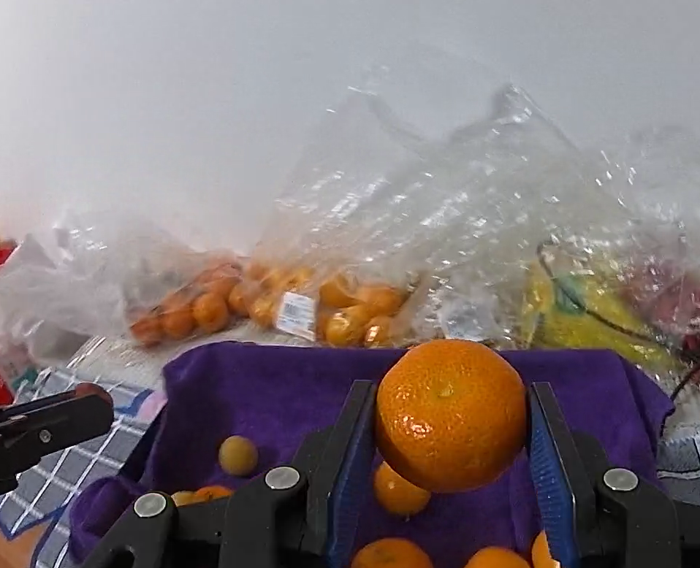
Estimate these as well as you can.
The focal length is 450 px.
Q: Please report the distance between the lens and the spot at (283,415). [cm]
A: 33.7 centimetres.
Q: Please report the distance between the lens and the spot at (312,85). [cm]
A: 41.3 centimetres.
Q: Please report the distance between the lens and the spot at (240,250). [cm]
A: 53.1 centimetres.
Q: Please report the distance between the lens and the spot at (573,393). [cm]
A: 27.0 centimetres.
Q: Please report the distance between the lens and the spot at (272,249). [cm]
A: 44.3 centimetres.
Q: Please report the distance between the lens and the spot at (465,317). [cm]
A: 34.1 centimetres.
